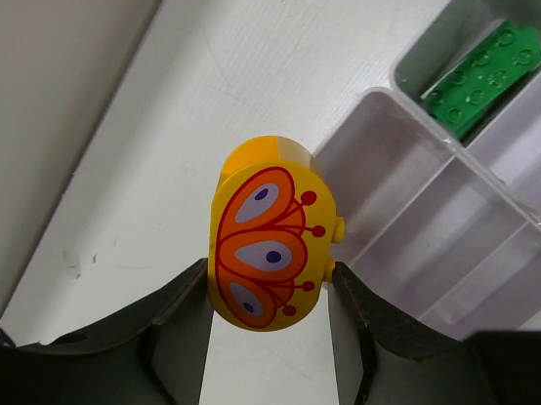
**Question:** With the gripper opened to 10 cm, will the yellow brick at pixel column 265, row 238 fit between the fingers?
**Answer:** yes

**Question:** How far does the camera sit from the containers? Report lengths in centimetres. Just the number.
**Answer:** 28.6

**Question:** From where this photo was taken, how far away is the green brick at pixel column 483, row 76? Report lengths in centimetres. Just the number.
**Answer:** 23.1

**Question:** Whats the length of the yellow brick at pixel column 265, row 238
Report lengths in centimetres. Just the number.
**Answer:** 6.7

